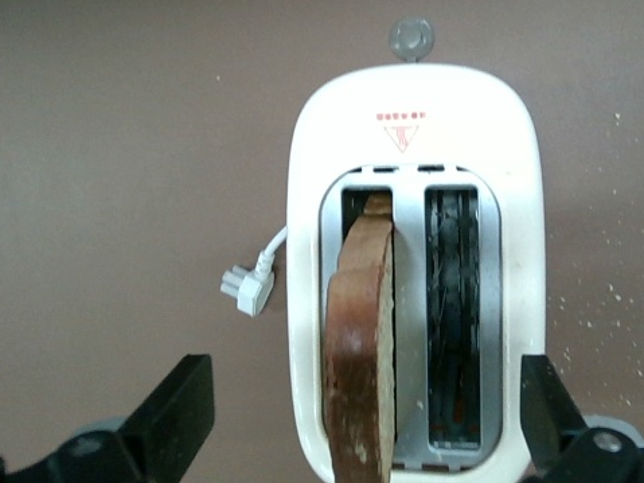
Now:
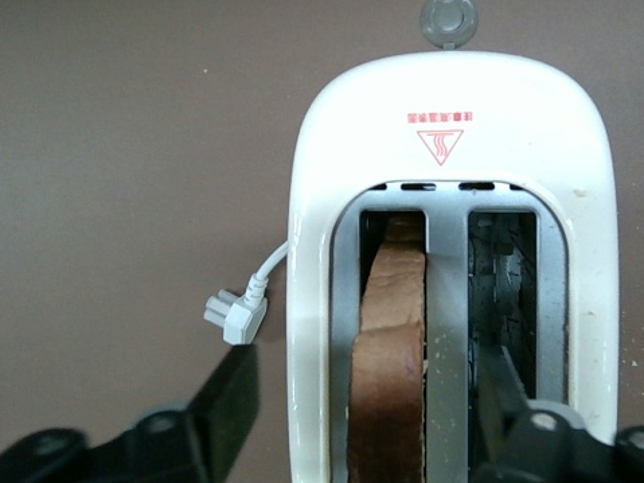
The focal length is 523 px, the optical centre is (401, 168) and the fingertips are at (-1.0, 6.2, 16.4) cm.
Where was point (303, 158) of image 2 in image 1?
[296, 150]
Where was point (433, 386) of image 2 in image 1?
[401, 326]
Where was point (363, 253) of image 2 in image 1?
[345, 224]
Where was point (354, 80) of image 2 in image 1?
[336, 87]
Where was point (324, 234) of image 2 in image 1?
[313, 209]
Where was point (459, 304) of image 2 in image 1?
[419, 261]
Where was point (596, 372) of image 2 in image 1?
[524, 310]
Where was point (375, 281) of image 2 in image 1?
[351, 239]
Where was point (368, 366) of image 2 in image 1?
[340, 292]
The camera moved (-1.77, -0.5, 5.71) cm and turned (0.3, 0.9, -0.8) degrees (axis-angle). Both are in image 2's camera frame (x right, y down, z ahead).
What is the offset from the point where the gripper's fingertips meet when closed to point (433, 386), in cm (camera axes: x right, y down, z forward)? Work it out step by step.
Same point in image 1: (401, 326)
Lens distortion: small
Corrected for the turn = (401, 326) rotated by (-0.3, -0.9, 0.8) degrees = (391, 329)
Shift in y = 329 - 386 = -57 px
Pixels from centre = 329 - 168 = 161 px
Depth = (focal length * move down - pixels from centre * move ahead) / shift = (523 * (-0.5) - 161 * 5.71) / (-57) = (-261.5 - 919.31) / (-57) = -1180.81 / (-57) = 20.7 cm
Right of the camera = (x - centre x) * depth / focal length = (433 - 401) * 20.7 / 523 = 1.3 cm
Down from the camera = (y - centre y) * depth / focal length = (386 - 168) * 20.7 / 523 = 8.6 cm
From the fingertips = (right, down, depth) - fingertips = (1.3, 8.6, 20.7) - (-1.0, 6.2, 16.4) = (2.3, 2.4, 4.3) cm
Between the fingers? no
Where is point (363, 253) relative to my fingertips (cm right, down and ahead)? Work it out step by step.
Same point in image 1: (345, 224)
Lens distortion: small
Corrected for the turn = (345, 224) rotated by (-0.3, -0.9, 0.8) degrees = (336, 226)
Shift in x = 336 - 363 = -27 px
Pixels from centre = 336 - 401 = -65 px
Depth = (focal length * move right - pixels from centre * move ahead) / shift = (523 * (-1.77) - (-65) * 5.71) / (-27) = (-925.71 - (-371.15)) / (-27) = -554.56 / (-27) = 20.5 cm
Right of the camera = (x - centre x) * depth / focal length = (363 - 401) * 20.5 / 523 = -1.5 cm
Down from the camera = (y - centre y) * depth / focal length = (253 - 168) * 20.5 / 523 = 3.3 cm
From the fingertips = (right, down, depth) - fingertips = (-1.5, 3.3, 20.5) - (-1.0, 6.2, 16.4) = (-0.5, -2.9, 4.1) cm
Between the fingers? no
